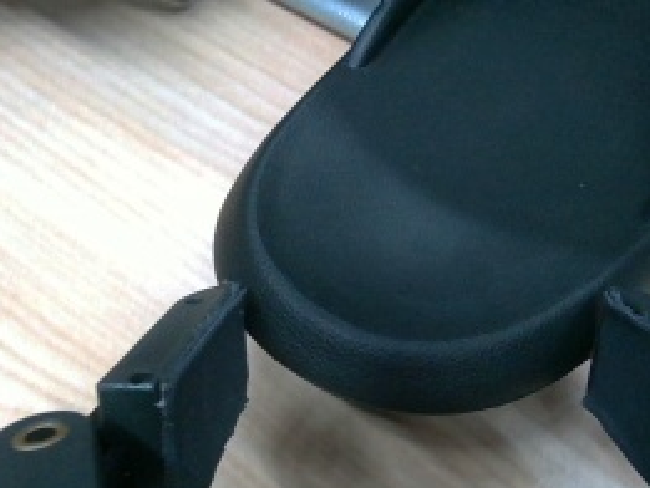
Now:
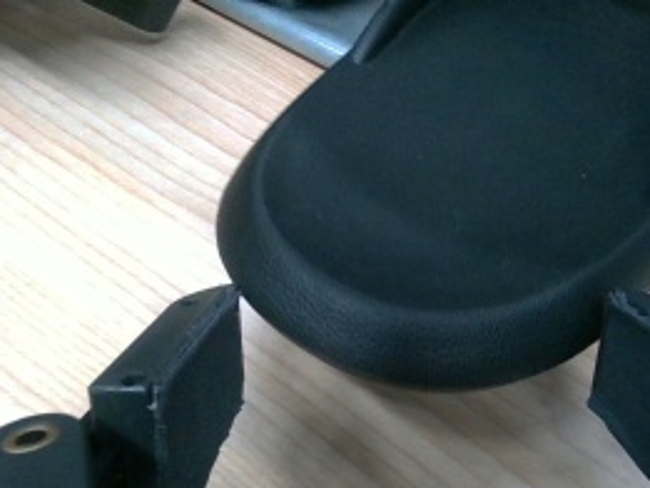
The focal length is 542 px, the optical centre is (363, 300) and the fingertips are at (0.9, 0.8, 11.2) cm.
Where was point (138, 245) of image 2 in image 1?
[165, 200]
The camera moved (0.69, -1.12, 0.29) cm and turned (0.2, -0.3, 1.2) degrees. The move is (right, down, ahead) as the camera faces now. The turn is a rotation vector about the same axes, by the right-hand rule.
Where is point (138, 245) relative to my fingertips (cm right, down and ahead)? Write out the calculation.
Match in image 1: (165, 200)
Lens distortion: small
Corrected for the turn = (165, 200) rotated by (-0.2, 0.3, -1.2) degrees = (166, 206)
Disparity in y = 206 - 245 = -39 px
Pixels from centre = 206 - 300 = -94 px
Depth = (focal length * move down - pixels from centre * move ahead) / disparity = (542 * (-1.12) - (-94) * 0.29) / (-39) = (-607.04 - (-27.26)) / (-39) = -579.78 / (-39) = 14.9 cm
Right of the camera = (x - centre x) * depth / focal length = (138 - 363) * 14.9 / 542 = -6.2 cm
Down from the camera = (y - centre y) * depth / focal length = (245 - 300) * 14.9 / 542 = -1.5 cm
Offset = (right, down, depth) - fingertips = (-6.2, -1.5, 14.9) - (0.9, 0.8, 11.2) = (-7.1, -2.3, 3.7) cm
Would closing now pinch that exact spot? no
